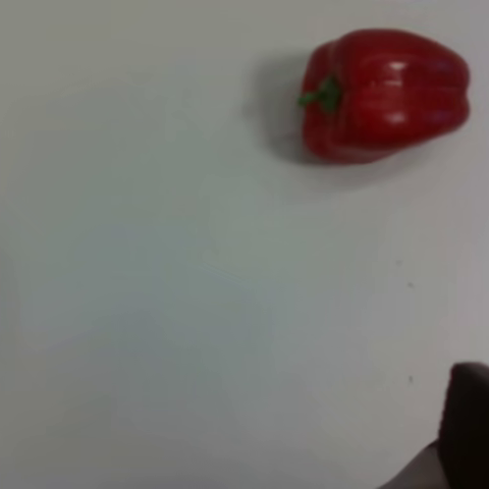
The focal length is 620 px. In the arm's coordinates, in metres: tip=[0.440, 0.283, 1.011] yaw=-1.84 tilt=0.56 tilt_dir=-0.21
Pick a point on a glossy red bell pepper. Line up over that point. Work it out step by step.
Glossy red bell pepper: pixel (385, 89)
Spot straight below the gripper: (201, 362)
Gap right in the image ≈ 0.096 m
Gap up in the image ≈ 0.140 m
Image right, in the arm's axes = (cos(yaw), sin(yaw)) = (cos(-1.84), sin(-1.84)) = (-0.266, -0.964)
Image up, in the arm's axes = (-sin(yaw), cos(yaw)) = (0.964, -0.266)
Move = gap right × image right + gap up × image up = 0.096 × (-0.266, -0.964) + 0.140 × (0.964, -0.266) = (0.109, -0.130) m
Goal = tip + move = (0.440, 0.283) + (0.109, -0.130) = (0.549, 0.153) m
Distance to move = √(0.109² + (-0.130)²) = 0.170 m
Lined up before moving (within 0.02 m)? 0.170 ≥ 0.02, so no
